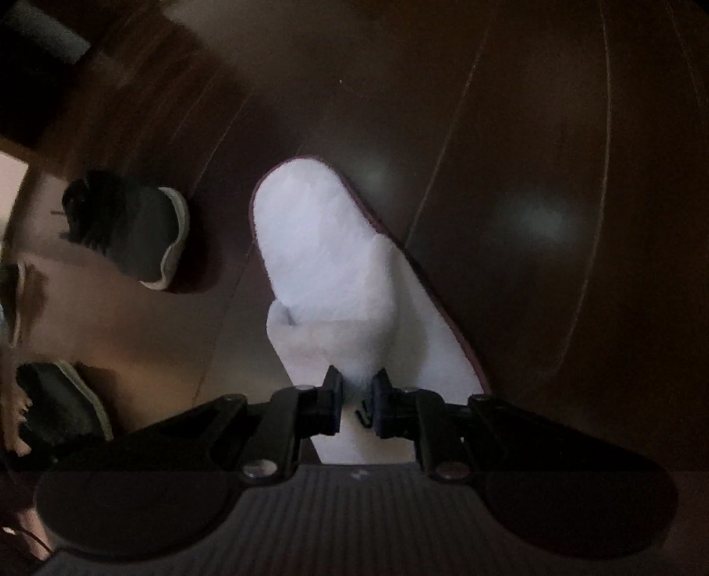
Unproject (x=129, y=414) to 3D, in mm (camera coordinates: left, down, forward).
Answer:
(267, 140, 315)

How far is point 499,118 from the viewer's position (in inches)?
8.27

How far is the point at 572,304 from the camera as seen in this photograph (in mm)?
174

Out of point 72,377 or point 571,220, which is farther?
point 72,377

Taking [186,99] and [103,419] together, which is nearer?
[103,419]

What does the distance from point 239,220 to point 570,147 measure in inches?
11.13

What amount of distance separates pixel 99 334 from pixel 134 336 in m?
0.110

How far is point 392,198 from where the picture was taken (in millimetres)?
232

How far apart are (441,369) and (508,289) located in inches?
2.97

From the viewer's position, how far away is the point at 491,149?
0.209 metres

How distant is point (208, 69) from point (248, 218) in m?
0.318

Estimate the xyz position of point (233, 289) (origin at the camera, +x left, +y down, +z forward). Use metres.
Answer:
(0.102, -0.007, 0.274)

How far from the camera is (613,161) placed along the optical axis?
0.561ft

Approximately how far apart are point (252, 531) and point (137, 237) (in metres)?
0.304

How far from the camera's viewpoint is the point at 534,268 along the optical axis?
187mm

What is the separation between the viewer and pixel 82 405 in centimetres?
30.2

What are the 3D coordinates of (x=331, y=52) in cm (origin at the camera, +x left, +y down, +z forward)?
(2.2, -26.5, 28.7)

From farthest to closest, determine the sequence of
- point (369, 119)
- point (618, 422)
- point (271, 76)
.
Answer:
1. point (271, 76)
2. point (369, 119)
3. point (618, 422)

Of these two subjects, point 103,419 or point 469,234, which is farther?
point 103,419

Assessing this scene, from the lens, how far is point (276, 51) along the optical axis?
32.5 centimetres

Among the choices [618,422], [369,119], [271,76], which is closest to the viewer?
[618,422]

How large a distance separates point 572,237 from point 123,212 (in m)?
0.387

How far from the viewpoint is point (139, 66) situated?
55.4 cm
